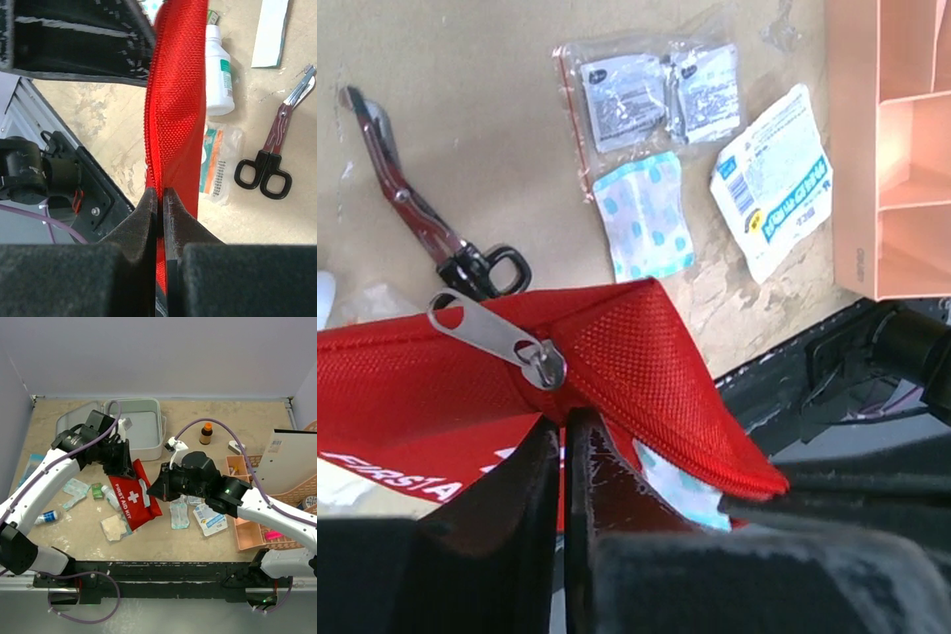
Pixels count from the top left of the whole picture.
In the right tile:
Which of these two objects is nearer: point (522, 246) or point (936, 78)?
point (522, 246)

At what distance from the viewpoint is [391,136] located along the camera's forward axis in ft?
0.909

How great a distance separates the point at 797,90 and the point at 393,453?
1.131 feet

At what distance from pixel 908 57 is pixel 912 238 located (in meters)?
0.158

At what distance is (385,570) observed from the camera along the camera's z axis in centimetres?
3.2

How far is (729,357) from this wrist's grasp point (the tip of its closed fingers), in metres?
0.343

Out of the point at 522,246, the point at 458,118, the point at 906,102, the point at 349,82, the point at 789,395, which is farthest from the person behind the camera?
the point at 789,395

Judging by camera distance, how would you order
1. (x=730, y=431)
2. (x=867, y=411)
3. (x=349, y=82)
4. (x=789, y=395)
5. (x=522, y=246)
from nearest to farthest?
(x=730, y=431) → (x=349, y=82) → (x=522, y=246) → (x=789, y=395) → (x=867, y=411)

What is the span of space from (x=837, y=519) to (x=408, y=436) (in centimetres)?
12.1

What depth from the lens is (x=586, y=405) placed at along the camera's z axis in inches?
5.35

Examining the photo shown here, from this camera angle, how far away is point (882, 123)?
17.22 inches

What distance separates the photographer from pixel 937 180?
453 mm

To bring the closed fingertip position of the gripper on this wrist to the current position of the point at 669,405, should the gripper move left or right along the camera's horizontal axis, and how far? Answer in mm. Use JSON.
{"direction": "right", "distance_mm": 24}

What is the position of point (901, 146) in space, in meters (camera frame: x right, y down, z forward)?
(0.210, -0.135, 0.457)

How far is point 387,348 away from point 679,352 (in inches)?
2.74

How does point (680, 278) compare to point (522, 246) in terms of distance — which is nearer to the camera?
point (522, 246)

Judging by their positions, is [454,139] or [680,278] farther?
[680,278]

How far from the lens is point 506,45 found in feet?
0.962

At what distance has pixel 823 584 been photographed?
0.033 meters

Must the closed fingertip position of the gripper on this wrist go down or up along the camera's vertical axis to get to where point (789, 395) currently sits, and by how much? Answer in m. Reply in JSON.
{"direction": "down", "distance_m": 0.046}

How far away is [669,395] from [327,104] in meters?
0.230

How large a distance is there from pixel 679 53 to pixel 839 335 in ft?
0.993

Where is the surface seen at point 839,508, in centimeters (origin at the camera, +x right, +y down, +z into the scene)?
(5.8, 5.4, 16.3)

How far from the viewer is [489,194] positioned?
0.316 metres

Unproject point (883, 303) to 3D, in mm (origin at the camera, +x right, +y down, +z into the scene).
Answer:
(240, -13, 558)

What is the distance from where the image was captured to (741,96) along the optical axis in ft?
1.260

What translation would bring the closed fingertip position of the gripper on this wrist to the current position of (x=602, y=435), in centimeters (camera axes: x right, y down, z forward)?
(0.9, -0.1, -2.3)
